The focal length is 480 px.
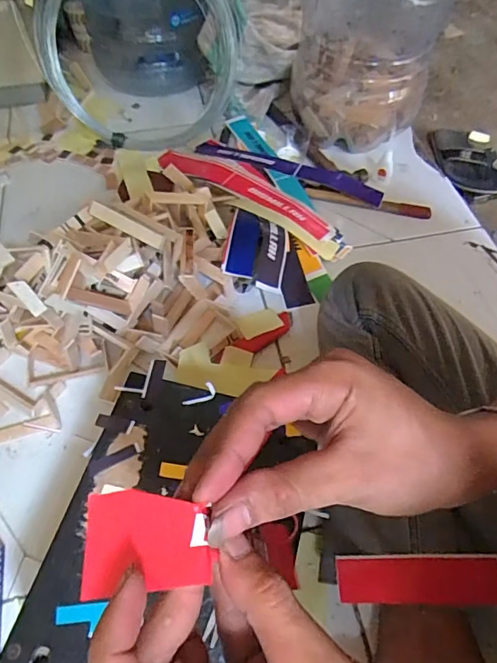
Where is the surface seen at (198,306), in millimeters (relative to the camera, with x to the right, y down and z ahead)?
(-71, -36, 678)

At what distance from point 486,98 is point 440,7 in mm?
666

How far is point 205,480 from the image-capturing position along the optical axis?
0.196 metres

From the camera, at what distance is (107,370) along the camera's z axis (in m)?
0.623

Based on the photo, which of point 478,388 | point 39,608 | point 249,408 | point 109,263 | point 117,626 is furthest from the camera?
point 109,263

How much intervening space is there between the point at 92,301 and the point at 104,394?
12.2 centimetres

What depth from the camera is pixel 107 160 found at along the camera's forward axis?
869mm

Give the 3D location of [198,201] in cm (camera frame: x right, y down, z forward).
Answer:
(-7.9, -20.4, 74.4)

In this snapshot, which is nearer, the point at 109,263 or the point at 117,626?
the point at 117,626

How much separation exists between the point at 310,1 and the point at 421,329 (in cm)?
59.2

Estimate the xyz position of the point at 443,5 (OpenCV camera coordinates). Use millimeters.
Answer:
(291, -486, 709)

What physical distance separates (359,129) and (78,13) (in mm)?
612

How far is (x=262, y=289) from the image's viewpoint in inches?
26.97

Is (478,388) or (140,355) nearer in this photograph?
(478,388)

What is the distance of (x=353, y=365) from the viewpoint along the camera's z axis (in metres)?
0.217

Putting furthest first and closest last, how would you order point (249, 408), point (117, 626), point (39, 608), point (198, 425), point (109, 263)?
point (109, 263) > point (198, 425) > point (39, 608) > point (249, 408) > point (117, 626)

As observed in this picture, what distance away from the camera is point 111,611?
0.165m

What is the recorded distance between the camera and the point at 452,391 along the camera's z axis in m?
0.519

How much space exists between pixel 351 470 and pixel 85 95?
1.007m

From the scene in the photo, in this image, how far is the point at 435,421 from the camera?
222 millimetres

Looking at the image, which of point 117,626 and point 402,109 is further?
point 402,109

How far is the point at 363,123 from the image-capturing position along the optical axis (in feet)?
2.752

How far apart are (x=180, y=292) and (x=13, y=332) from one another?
232 millimetres
